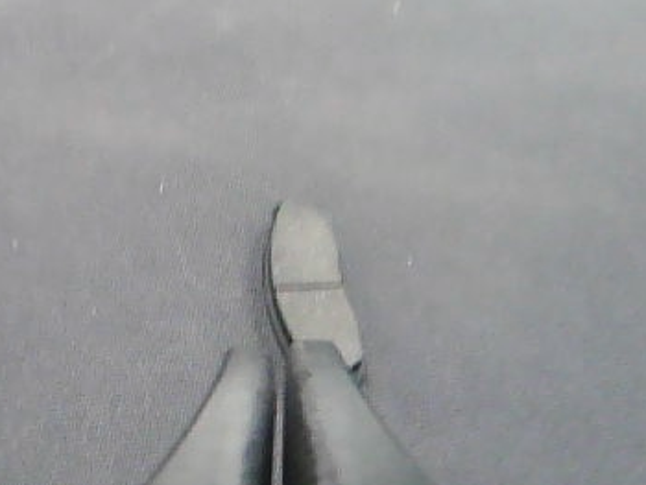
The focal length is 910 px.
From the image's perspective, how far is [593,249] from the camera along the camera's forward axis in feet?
1.566

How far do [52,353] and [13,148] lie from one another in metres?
0.128

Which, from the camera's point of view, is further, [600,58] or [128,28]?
[600,58]

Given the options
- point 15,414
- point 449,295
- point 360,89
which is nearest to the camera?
point 15,414

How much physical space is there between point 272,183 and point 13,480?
196 mm

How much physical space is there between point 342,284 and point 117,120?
16.0cm

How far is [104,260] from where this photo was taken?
41.6 centimetres

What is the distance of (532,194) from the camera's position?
500 millimetres

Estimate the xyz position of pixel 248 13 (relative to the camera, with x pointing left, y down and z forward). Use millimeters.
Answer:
(48, -146, 573)

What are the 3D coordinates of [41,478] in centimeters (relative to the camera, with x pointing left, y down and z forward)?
(10.4, 8.7, 34.2)

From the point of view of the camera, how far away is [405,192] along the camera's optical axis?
48.2 centimetres

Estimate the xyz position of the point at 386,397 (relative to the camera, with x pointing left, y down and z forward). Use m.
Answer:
(-0.027, 0.065, 0.395)

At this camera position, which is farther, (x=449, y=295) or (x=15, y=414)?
(x=449, y=295)

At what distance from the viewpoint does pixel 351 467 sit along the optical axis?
8.8 cm

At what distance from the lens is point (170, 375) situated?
382mm

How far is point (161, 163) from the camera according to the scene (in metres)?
0.466

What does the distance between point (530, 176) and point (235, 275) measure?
18.4 cm

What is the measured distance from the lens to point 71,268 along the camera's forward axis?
41.0 cm

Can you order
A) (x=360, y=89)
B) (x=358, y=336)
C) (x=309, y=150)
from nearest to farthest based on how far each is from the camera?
1. (x=358, y=336)
2. (x=309, y=150)
3. (x=360, y=89)

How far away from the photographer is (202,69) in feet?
1.722

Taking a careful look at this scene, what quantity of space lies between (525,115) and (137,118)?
22.9 centimetres

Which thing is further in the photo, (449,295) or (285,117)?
(285,117)

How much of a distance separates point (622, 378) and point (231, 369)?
352 millimetres
